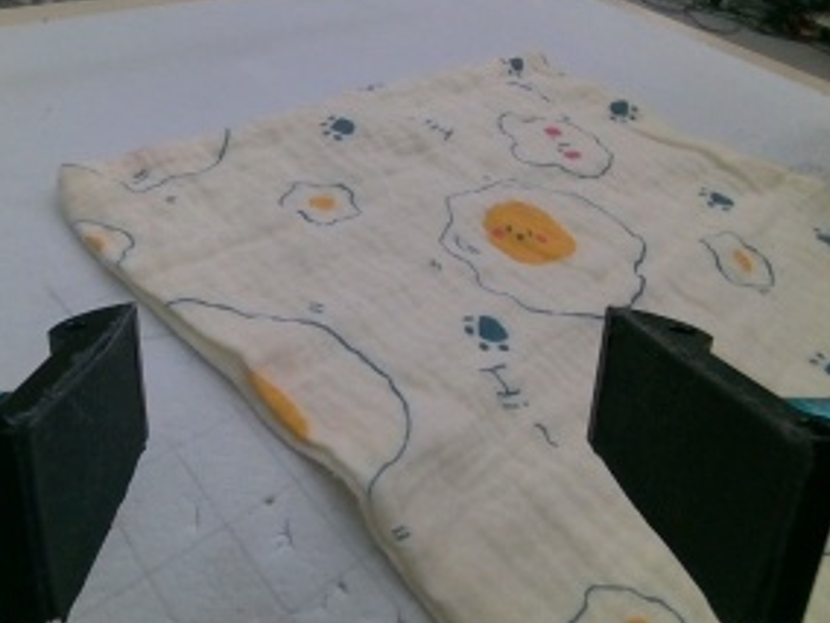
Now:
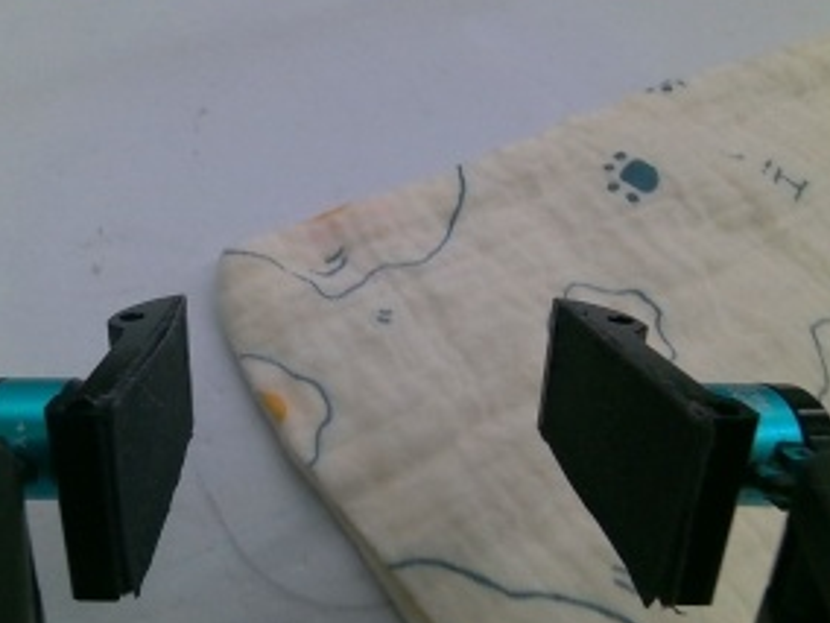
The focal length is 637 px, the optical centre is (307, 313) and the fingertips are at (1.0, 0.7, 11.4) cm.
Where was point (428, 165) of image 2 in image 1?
[205, 130]
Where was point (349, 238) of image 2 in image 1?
[149, 164]
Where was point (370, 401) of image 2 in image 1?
[159, 236]
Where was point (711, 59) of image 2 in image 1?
[402, 74]
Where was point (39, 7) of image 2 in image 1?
out of view
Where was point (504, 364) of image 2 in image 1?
[247, 219]
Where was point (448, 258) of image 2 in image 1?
[216, 172]
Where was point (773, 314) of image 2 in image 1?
[421, 192]
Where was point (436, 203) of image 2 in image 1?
[209, 146]
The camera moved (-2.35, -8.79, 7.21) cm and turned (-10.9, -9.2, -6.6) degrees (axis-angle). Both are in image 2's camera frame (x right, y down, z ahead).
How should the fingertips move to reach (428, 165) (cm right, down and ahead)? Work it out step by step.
Same point in image 1: (205, 130)
Lens distortion: small
Without the rotation = (205, 130) rotated by (10.9, 9.2, 6.6) degrees = (335, -13)
Disparity in y = -13 - 165 = -178 px
Pixels from centre = -13 - 313 = -326 px
Depth = (focal length * move down - pixels from centre * move ahead) / disparity = (637 * (-8.79) - (-326) * 7.21) / (-178) = (-5599.23 - (-2350.46)) / (-178) = -3248.77 / (-178) = 18.3 cm
Right of the camera = (x - centre x) * depth / focal length = (428 - 307) * 18.3 / 637 = 3.5 cm
Down from the camera = (y - centre y) * depth / focal length = (165 - 313) * 18.3 / 637 = -4.3 cm
Offset = (right, down, depth) - fingertips = (3.5, -4.3, 18.3) - (1.0, 0.7, 11.4) = (2.5, -5.0, 6.9) cm
Is that point where the fingertips would close? no
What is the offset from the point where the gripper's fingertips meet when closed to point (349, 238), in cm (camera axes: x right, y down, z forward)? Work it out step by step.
Same point in image 1: (149, 164)
Lens distortion: small
Without the rotation = (149, 164) rotated by (10.9, 9.2, 6.6) degrees = (273, 22)
Disparity in y = 22 - 238 = -216 px
Pixels from centre = 22 - 313 = -291 px
Depth = (focal length * move down - pixels from centre * move ahead) / disparity = (637 * (-8.79) - (-291) * 7.21) / (-216) = (-5599.23 - (-2098.11)) / (-216) = -3501.12 / (-216) = 16.2 cm
Right of the camera = (x - centre x) * depth / focal length = (349 - 307) * 16.2 / 637 = 1.1 cm
Down from the camera = (y - centre y) * depth / focal length = (238 - 313) * 16.2 / 637 = -1.9 cm
Offset = (right, down, depth) - fingertips = (1.1, -1.9, 16.2) - (1.0, 0.7, 11.4) = (0.1, -2.6, 4.8) cm
Is that point where the fingertips would close? no
